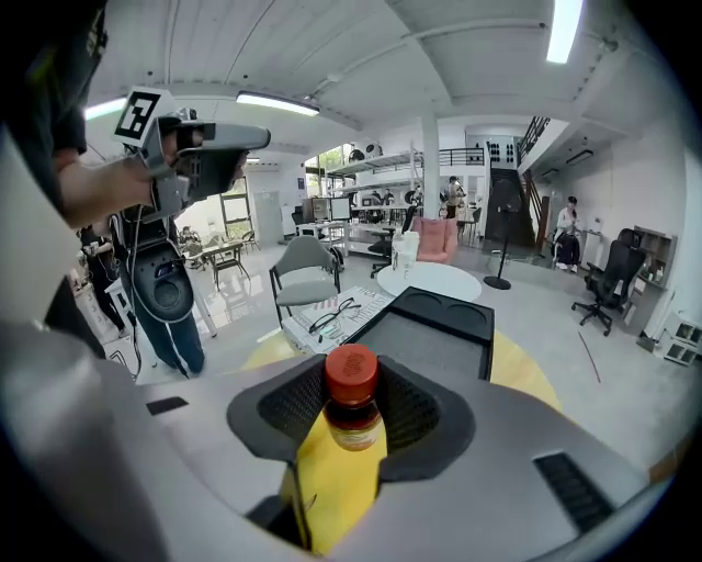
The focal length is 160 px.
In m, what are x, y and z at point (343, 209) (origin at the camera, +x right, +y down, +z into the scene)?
(-0.163, -1.336, 3.129)

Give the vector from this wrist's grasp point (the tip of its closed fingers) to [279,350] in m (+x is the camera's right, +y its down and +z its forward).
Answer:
(-0.153, 0.109, 0.225)

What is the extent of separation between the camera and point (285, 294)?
1196mm

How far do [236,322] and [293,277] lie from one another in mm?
1309

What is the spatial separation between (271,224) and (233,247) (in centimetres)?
356.2

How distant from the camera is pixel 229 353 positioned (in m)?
1.22

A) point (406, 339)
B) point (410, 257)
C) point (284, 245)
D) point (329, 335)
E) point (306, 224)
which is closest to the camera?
point (406, 339)

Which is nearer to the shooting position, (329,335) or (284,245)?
(329,335)

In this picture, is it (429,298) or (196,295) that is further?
(196,295)

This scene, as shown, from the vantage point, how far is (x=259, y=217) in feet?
16.94

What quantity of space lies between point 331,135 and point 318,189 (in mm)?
3079

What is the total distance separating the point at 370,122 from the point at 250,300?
407.6 cm

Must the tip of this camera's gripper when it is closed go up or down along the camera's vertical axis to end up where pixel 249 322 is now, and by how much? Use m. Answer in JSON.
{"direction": "down", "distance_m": 0.457}

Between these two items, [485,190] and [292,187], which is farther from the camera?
[292,187]

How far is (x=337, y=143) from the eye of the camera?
11.416 feet

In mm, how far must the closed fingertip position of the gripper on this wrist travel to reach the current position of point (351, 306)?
295

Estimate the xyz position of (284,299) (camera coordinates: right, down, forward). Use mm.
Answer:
(-478, 156, 1125)

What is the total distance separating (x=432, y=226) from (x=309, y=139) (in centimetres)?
387.8

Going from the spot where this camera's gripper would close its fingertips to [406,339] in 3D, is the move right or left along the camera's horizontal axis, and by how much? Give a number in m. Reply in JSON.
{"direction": "right", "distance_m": 0.097}

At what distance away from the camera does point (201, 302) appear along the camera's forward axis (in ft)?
4.44

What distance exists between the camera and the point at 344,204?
3099mm

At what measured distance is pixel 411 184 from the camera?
86.05 inches

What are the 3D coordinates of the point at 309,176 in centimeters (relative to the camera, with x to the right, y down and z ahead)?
(-168.3, -402.0, 593.6)

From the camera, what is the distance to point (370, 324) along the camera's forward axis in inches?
11.23

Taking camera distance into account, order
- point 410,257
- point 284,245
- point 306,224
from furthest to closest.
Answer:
point 284,245
point 306,224
point 410,257

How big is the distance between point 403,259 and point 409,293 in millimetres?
284

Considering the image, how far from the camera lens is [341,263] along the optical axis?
111.34 inches
